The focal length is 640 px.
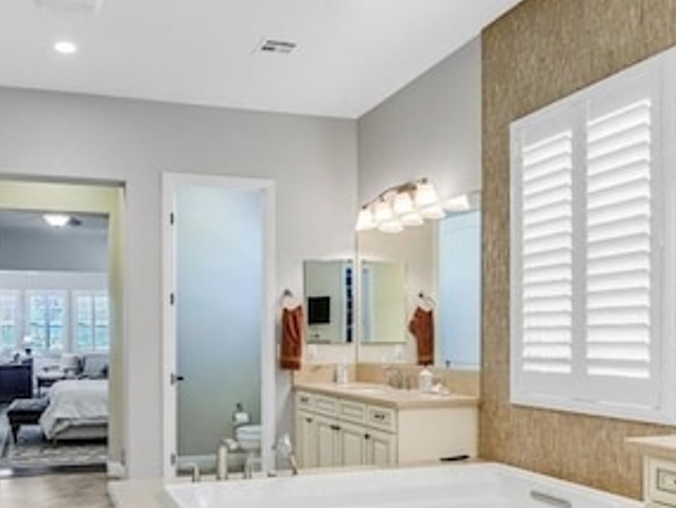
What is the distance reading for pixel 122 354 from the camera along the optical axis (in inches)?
183

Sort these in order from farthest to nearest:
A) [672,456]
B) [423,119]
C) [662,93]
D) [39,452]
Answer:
[39,452] > [423,119] > [662,93] > [672,456]

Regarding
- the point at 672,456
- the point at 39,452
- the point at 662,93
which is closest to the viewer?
the point at 672,456

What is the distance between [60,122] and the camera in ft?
13.6

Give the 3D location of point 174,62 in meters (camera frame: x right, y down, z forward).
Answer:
(-1.00, -1.12, 3.89)

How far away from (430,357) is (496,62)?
167 cm

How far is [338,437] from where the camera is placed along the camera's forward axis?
4.10m

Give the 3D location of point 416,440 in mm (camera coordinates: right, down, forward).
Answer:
(398, 1010, 3491)

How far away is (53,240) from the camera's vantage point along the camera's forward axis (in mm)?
9442

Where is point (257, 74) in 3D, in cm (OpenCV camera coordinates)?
(-54, -110, 417)

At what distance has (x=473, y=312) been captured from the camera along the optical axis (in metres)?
3.82

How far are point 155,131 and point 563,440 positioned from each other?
3148 millimetres

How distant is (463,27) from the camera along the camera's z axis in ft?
12.3

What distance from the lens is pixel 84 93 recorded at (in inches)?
166

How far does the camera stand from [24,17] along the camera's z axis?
127 inches

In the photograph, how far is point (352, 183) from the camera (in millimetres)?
5097

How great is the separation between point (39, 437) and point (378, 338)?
419 centimetres

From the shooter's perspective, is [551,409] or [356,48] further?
[356,48]

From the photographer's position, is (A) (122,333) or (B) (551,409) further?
(A) (122,333)

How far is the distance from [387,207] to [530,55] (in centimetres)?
139

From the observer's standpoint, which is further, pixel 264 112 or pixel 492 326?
pixel 264 112

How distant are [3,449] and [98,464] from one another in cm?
130

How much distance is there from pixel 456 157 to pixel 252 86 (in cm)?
139
